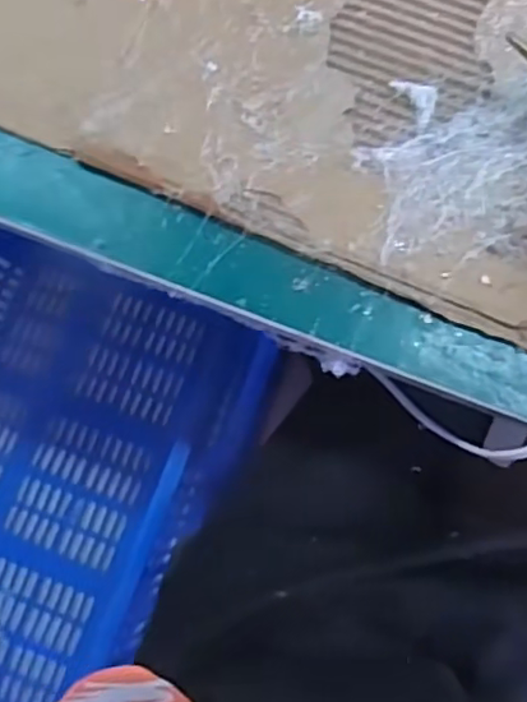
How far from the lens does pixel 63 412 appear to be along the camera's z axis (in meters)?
1.139

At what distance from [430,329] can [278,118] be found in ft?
0.456

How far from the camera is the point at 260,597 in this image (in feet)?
1.520

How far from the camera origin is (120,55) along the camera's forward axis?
0.405 m

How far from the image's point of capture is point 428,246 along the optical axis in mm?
359

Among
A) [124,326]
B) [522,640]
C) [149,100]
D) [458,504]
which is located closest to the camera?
[149,100]

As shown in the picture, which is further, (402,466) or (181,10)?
(402,466)

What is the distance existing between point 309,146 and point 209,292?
3.70 inches

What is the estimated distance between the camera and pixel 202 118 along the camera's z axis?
1.277ft

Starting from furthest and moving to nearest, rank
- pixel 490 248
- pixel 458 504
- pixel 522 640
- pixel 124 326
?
pixel 124 326
pixel 458 504
pixel 522 640
pixel 490 248

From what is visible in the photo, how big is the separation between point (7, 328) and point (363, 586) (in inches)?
33.69

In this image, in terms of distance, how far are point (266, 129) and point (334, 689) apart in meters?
0.337

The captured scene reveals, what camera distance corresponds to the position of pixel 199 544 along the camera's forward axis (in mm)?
541

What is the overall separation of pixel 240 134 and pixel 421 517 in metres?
0.299

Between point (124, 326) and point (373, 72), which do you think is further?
point (124, 326)

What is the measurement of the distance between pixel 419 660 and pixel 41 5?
1.499 feet

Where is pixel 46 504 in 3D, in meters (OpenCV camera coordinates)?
(-0.319, 0.226, 1.122)

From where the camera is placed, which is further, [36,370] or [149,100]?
[36,370]

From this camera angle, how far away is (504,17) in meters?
0.377

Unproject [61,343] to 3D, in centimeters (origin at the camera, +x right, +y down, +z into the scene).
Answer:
(-30.8, -1.3, 114.7)

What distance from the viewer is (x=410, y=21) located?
1.276ft

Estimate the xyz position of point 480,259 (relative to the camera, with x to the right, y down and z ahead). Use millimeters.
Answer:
(108, -46, 355)

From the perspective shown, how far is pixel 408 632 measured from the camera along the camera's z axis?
0.470m
